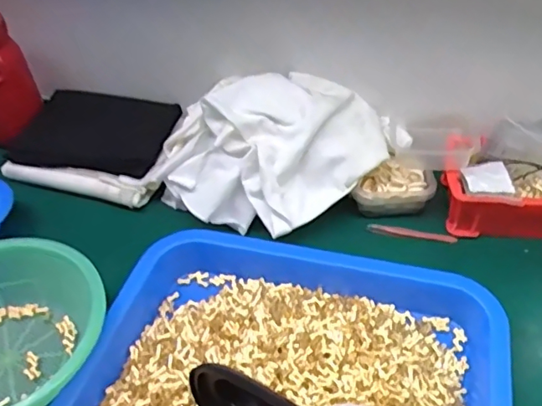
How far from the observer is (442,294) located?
17.51 inches

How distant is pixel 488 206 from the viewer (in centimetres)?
48.4

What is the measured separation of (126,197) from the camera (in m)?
0.566

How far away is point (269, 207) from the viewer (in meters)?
0.510

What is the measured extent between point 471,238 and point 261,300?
0.215m

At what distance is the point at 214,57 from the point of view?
1006 millimetres

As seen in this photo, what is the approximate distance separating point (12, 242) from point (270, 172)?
0.224m

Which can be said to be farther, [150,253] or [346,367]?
[150,253]

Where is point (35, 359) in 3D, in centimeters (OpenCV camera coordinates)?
(-18.3, 12.2, 44.0)

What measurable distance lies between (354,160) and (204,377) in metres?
0.274

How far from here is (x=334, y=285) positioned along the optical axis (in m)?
0.471

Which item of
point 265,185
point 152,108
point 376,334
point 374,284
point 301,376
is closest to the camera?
point 301,376

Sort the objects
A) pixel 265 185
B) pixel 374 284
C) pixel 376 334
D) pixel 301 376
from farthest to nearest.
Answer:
pixel 265 185 > pixel 374 284 > pixel 376 334 > pixel 301 376

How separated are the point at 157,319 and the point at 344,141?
0.777ft

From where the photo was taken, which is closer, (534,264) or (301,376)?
(301,376)

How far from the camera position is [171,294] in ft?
1.564

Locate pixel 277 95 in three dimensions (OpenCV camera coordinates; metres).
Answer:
(0.007, -0.100, 0.515)

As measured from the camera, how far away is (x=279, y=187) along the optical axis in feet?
1.694

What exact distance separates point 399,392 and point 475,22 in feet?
1.360

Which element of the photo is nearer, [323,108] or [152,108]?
[323,108]

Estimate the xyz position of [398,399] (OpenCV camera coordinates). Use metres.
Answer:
(0.087, 0.134, 0.369)

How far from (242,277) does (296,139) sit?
0.136 m

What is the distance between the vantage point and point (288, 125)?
1.699 feet
